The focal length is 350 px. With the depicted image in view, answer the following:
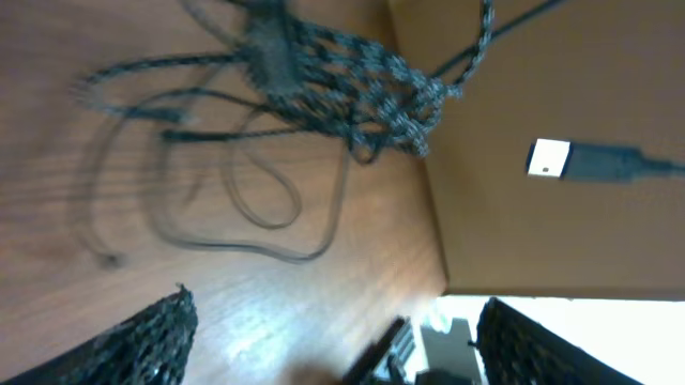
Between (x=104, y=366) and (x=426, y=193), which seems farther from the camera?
(x=426, y=193)

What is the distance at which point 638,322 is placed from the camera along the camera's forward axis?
870mm

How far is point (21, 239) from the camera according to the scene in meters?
0.23

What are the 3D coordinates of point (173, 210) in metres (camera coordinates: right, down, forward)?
(-0.156, 0.016, 0.319)

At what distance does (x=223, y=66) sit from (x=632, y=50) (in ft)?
2.67

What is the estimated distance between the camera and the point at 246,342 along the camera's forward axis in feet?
1.20

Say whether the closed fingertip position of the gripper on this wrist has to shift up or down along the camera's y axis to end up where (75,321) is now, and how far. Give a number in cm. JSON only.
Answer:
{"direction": "down", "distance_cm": 5.8}

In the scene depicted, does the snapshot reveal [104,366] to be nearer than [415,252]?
Yes

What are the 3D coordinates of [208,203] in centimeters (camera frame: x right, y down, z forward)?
(-13.6, 1.1, 35.1)

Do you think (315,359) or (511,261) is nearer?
(315,359)

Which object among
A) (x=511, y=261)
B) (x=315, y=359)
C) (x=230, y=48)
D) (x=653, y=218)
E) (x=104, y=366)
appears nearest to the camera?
(x=104, y=366)

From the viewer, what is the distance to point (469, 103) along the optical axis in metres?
0.89

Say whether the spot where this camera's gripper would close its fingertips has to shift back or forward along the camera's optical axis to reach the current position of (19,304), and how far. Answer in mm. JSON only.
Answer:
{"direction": "forward", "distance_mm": 127}

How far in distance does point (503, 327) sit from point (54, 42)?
342 millimetres

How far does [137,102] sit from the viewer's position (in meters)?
0.30

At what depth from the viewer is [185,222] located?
12.89 inches

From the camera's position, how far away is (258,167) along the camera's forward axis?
0.42 meters

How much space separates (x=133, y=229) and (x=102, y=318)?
70 millimetres

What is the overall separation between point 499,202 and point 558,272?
0.22m

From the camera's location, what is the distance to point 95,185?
10.55 inches

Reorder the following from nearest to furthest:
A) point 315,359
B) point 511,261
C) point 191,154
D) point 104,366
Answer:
point 104,366 → point 191,154 → point 315,359 → point 511,261

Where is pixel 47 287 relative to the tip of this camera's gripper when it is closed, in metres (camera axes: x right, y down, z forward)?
(-0.201, 0.031, 0.140)

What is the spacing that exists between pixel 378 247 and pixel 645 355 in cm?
80.7

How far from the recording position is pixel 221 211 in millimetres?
363

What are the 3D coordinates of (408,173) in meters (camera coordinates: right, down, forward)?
(0.154, -0.046, 0.823)

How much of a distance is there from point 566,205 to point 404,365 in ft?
1.82

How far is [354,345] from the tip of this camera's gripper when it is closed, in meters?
0.49
